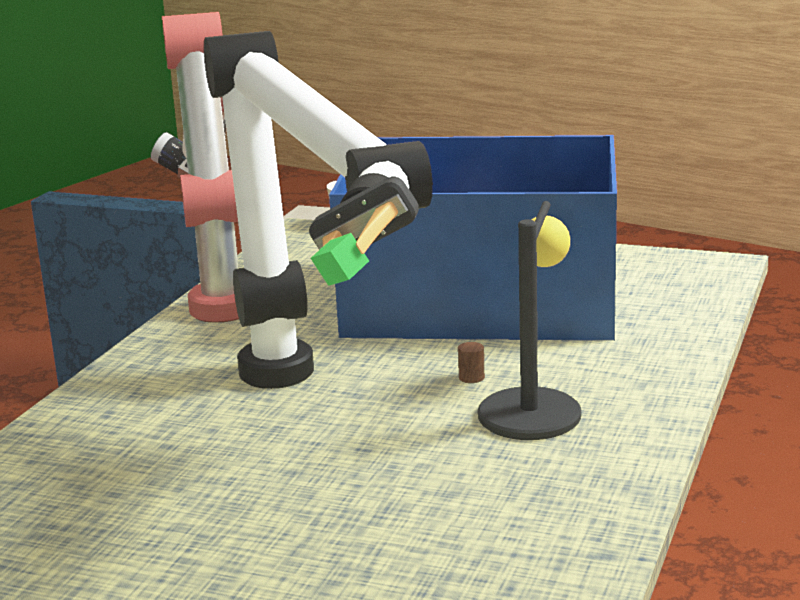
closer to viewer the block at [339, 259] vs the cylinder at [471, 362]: block
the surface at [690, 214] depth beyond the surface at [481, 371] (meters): 3.17
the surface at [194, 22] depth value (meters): 2.07
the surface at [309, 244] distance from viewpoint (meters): 2.43
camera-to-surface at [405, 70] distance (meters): 5.58
